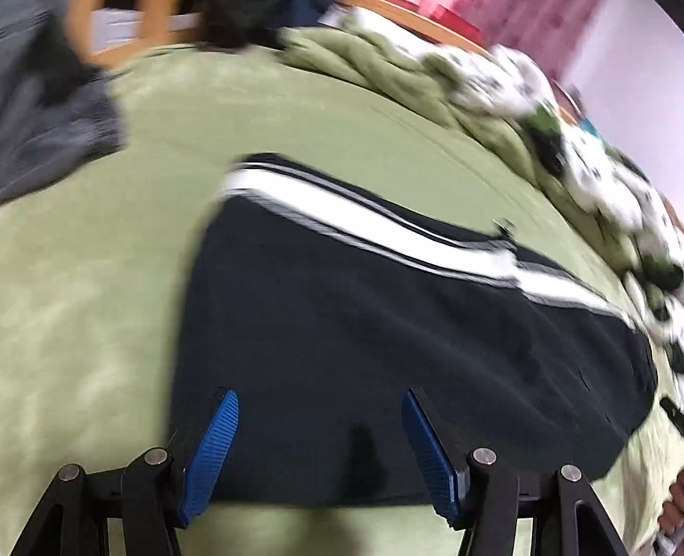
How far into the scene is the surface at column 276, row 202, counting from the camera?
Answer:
Roughly 21.8 cm
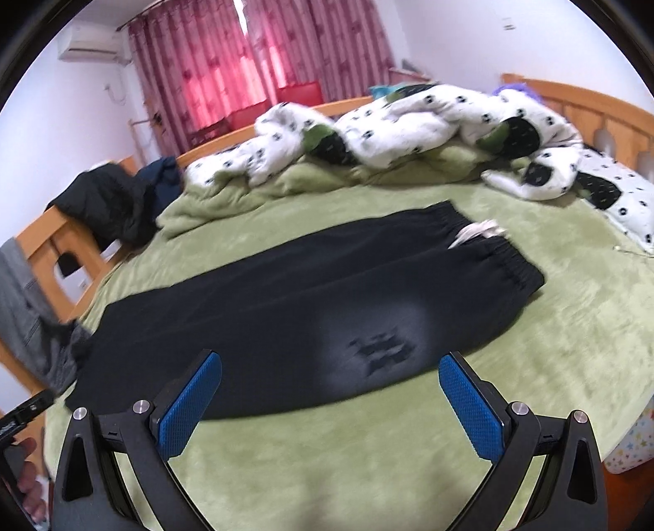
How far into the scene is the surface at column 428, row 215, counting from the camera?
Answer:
Roughly 49.2 cm
